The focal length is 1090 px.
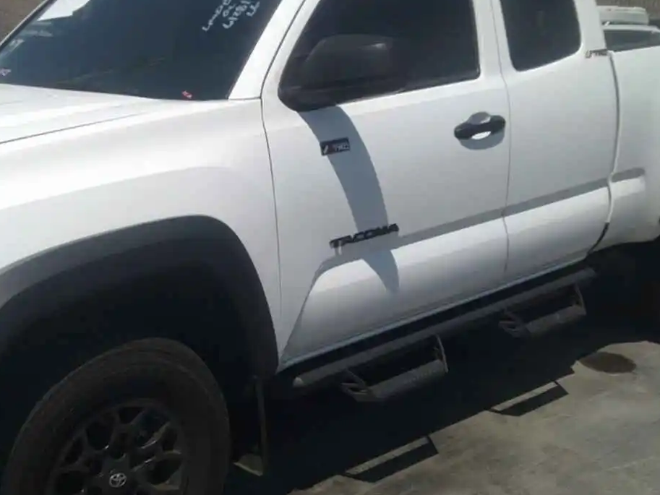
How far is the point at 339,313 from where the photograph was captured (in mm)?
3819

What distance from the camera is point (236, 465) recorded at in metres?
4.36

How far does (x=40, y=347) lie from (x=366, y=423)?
2.17 meters

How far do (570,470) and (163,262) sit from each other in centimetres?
218

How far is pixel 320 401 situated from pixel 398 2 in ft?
6.24

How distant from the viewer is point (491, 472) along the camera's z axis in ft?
14.6

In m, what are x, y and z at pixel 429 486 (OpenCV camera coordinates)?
(0.38, 0.94, 4.31)

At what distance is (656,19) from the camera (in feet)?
27.4

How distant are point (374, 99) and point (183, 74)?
0.68m

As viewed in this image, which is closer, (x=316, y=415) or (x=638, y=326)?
(x=316, y=415)

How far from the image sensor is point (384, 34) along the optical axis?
4152mm

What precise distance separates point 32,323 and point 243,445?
1724mm

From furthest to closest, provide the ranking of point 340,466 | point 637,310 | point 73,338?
point 637,310
point 340,466
point 73,338

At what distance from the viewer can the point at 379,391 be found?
3.92 m

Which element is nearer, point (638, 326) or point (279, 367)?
point (279, 367)

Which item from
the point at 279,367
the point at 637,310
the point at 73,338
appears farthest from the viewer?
the point at 637,310

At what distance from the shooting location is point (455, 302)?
4.41m

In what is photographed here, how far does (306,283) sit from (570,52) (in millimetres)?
1871

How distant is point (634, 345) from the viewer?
6027 mm

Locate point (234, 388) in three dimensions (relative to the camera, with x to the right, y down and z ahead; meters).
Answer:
(-0.32, 0.48, 3.67)

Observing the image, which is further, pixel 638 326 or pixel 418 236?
pixel 638 326

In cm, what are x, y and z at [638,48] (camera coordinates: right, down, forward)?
(140, -91, 521)

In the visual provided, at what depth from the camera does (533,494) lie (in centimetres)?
430
